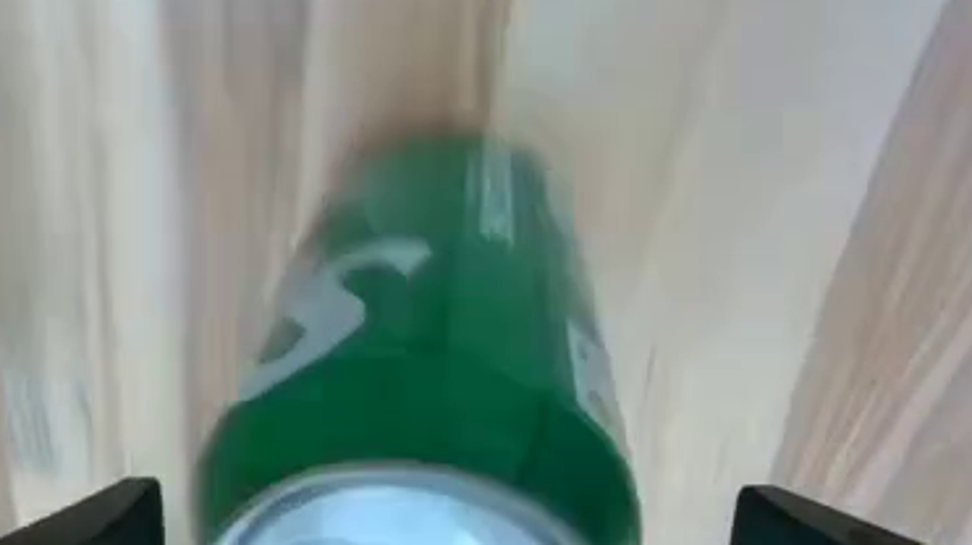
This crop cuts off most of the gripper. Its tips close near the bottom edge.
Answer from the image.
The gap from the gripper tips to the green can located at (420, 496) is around 1.0 cm.
